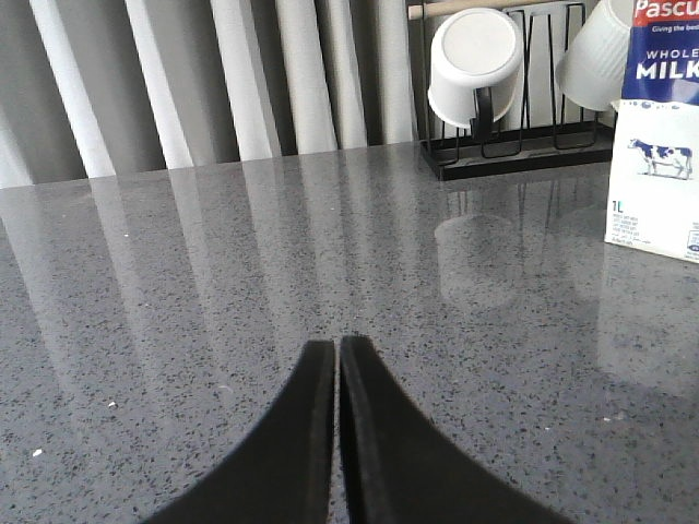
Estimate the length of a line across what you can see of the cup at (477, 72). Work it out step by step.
Real size ≈ 8.6 cm
Edge pixels: (432, 62), (516, 81)
Apparent size = √((516 - 432)² + (81 - 62)²) = 86 px
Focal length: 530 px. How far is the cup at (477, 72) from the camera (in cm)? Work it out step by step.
Depth = focal length · real size / apparent size = 530 · 8.6 / 86 = 53.0 cm
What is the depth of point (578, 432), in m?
0.24
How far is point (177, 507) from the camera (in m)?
0.06
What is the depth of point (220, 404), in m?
0.29
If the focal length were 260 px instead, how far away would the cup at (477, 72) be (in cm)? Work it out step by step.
Depth = focal length · real size / apparent size = 260 · 8.6 / 86 = 26.0 cm
